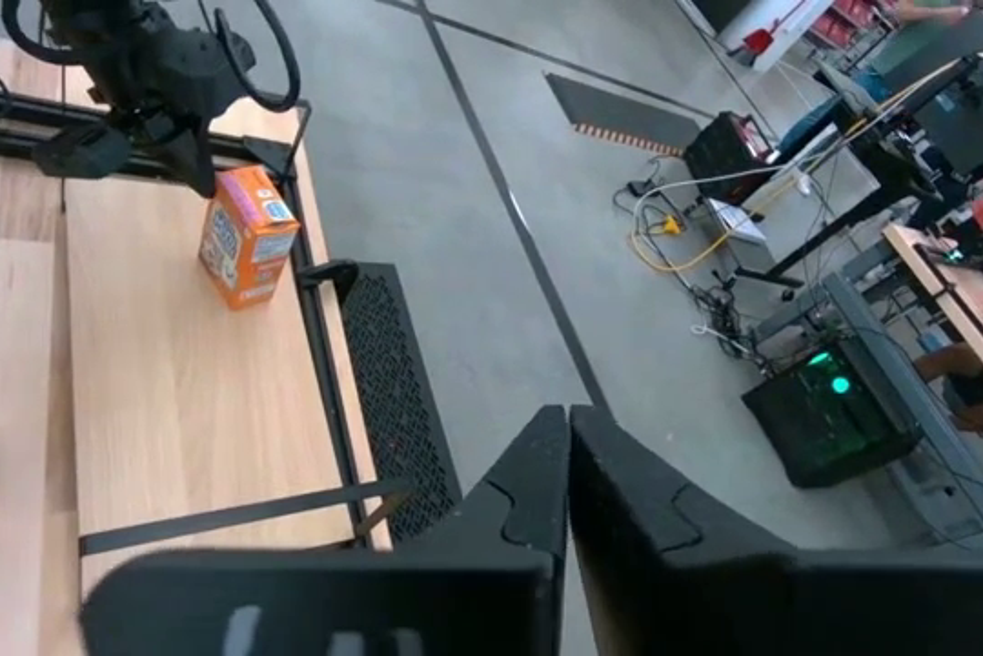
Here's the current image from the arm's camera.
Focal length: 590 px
The real-world width of the box at (248, 239) is close to 3.3 inches.
At its longest, the box at (248, 239) measures roughly 5.2 inches.
The board at (181, 401) lies at roughly 19.8 inches from the camera.
